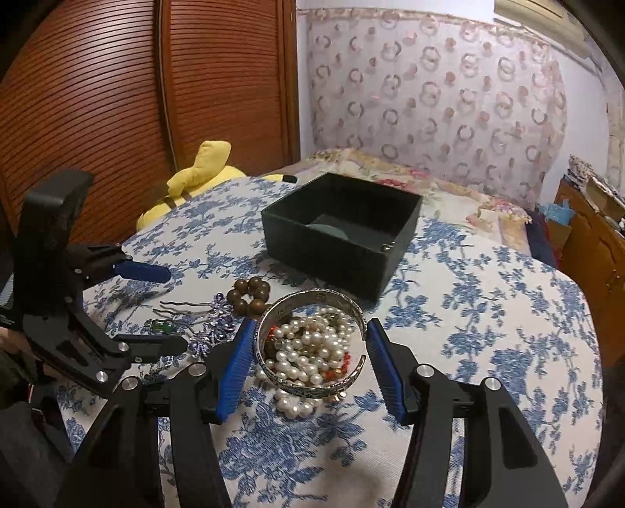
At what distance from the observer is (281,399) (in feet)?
0.438

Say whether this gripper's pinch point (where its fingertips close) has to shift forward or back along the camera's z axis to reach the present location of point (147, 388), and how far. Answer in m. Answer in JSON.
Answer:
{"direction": "back", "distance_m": 0.066}

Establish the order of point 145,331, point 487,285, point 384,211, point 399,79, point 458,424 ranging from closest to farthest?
point 458,424
point 145,331
point 487,285
point 384,211
point 399,79

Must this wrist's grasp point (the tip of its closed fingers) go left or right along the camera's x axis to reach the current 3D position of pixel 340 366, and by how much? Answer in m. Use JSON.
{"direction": "right", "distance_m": 0.019}

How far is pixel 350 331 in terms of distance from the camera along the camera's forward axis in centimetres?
17.7

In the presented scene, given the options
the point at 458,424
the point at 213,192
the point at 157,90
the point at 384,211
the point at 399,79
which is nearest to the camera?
the point at 458,424

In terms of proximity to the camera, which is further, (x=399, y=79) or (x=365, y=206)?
(x=399, y=79)

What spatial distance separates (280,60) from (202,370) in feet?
4.758

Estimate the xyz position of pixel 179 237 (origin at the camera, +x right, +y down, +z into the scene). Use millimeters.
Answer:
(-188, -37, 305)

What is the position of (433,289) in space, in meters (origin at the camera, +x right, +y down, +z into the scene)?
(0.120, 0.025, 0.216)

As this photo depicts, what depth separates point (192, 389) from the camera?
0.063m

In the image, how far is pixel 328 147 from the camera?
7.038 ft

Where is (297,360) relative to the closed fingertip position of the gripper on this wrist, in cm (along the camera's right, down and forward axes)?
(-1.0, 2.6, 1.9)

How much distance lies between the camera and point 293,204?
26.1cm

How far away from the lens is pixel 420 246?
26.8 centimetres

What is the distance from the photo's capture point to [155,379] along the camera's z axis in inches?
5.89

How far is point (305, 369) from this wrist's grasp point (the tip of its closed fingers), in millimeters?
35

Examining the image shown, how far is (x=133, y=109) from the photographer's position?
20.98 inches

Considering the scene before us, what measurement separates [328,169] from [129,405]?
1273 mm

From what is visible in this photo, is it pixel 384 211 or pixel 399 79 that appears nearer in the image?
pixel 384 211

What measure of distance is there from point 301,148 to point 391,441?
2.422 m

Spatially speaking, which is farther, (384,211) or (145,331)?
(384,211)

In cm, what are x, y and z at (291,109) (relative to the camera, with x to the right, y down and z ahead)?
(-12.2, -94.3, 125.3)

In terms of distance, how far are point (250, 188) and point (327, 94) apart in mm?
1999

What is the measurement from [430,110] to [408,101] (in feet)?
0.624

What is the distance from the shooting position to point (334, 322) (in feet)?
0.583

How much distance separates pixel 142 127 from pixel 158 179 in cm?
22.5
